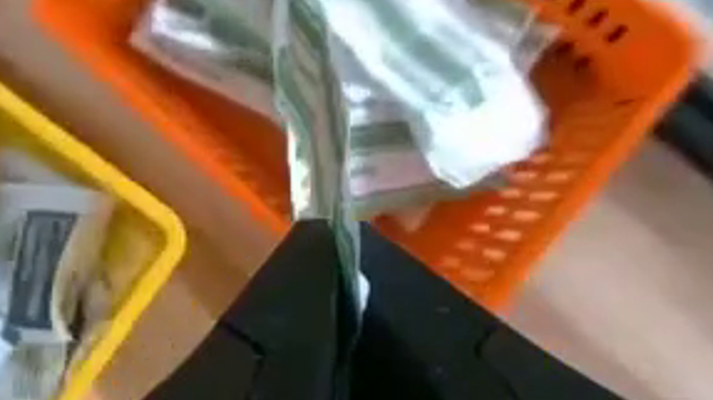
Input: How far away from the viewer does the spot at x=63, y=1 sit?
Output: Approximately 21.8 cm
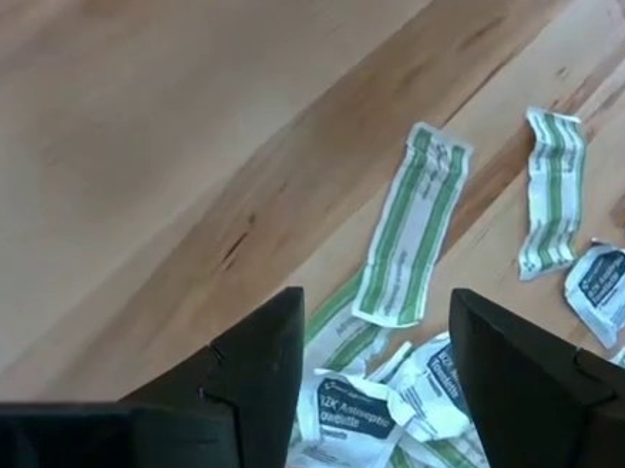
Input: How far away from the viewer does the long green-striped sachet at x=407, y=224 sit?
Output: Approximately 19.4 cm
